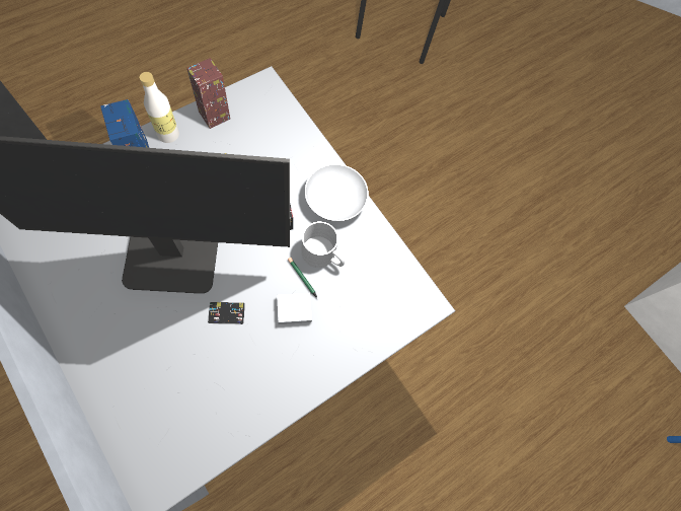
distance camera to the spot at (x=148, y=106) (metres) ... 1.25
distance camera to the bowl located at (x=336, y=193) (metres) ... 1.37
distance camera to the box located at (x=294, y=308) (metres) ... 1.23
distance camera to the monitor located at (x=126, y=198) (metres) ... 0.94
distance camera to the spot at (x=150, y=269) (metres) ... 1.24
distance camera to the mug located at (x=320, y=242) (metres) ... 1.32
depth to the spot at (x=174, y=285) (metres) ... 1.23
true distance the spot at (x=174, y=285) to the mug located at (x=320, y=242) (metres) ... 0.38
